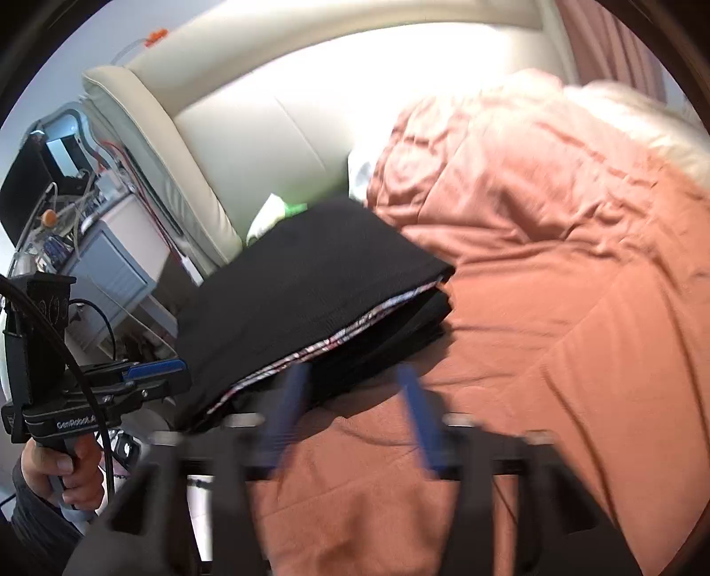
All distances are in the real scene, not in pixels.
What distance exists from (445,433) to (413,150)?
0.436 metres

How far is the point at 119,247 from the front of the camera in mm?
389

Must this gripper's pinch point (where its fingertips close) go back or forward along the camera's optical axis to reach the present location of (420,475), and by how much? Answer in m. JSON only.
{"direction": "forward", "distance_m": 0.100}

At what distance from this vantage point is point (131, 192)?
467 millimetres

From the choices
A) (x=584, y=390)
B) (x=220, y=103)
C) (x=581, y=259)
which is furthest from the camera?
(x=220, y=103)

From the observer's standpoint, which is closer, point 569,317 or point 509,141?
point 569,317

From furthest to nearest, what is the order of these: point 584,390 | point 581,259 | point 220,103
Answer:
1. point 220,103
2. point 581,259
3. point 584,390

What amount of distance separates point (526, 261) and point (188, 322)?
480 millimetres

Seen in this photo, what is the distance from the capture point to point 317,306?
0.290m

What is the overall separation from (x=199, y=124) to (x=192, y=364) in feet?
1.672

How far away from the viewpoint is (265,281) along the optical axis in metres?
0.349

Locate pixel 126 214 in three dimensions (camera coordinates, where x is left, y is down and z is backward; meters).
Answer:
(0.471, -0.178, -0.432)

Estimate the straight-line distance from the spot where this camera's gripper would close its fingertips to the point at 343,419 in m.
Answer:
0.200

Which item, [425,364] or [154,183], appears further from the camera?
[154,183]

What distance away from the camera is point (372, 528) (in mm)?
203

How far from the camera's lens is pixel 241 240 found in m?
0.602

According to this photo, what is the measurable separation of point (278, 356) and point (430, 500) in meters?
0.201

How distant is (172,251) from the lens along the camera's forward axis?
55.9 cm

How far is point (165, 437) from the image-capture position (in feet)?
0.221

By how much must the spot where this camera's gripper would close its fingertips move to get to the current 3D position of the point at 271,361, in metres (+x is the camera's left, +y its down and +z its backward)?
(0.079, 0.023, -0.133)

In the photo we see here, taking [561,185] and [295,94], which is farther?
[295,94]

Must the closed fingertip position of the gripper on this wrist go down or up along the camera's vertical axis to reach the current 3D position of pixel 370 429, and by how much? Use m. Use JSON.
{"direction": "down", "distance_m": 0.103}

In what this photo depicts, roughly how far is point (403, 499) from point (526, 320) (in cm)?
23.5

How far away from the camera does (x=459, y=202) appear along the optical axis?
0.350 m

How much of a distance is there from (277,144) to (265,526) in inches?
25.67

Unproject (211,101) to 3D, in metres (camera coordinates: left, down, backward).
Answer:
(0.308, -0.434, -0.451)

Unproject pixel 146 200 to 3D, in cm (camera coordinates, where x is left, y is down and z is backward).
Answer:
(46.6, -22.5, -48.7)
